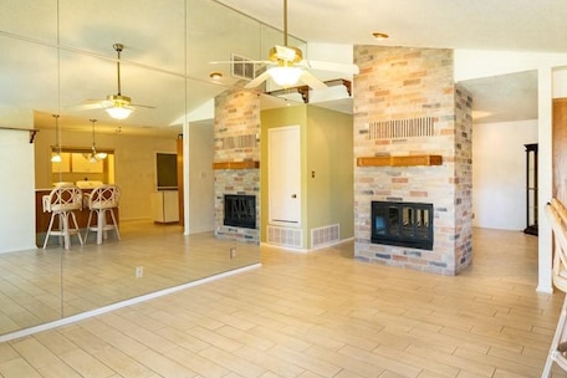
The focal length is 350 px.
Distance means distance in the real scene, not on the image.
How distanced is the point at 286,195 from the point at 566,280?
179 inches

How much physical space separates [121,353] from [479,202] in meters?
7.67

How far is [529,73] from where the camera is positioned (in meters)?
3.61

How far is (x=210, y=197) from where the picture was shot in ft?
16.0

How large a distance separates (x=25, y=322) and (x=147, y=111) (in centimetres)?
221

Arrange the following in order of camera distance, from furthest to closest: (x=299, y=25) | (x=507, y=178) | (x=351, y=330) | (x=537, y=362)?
(x=507, y=178) > (x=299, y=25) > (x=351, y=330) > (x=537, y=362)

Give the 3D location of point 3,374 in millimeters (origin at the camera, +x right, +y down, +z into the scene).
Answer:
(-1791, 1198, 2608)

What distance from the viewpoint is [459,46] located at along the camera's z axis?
3.79 meters

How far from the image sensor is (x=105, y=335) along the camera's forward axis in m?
3.12

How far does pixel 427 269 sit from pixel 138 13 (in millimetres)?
4488

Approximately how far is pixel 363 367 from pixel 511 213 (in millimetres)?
6760

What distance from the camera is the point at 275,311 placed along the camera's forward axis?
135 inches

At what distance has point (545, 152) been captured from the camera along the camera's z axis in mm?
3430

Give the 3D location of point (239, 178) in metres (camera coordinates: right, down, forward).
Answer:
(-0.58, -0.16, 4.98)

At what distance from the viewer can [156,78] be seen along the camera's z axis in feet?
13.3

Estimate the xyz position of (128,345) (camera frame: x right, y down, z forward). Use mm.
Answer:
(-1150, 1179, 2919)

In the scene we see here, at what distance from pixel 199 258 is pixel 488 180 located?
261 inches

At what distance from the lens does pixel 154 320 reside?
11.1 feet

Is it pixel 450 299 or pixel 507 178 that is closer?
pixel 450 299

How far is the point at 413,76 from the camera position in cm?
442

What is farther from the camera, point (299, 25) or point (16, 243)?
point (299, 25)

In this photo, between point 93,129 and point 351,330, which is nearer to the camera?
point 351,330

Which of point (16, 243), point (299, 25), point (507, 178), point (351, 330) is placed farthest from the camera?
point (507, 178)
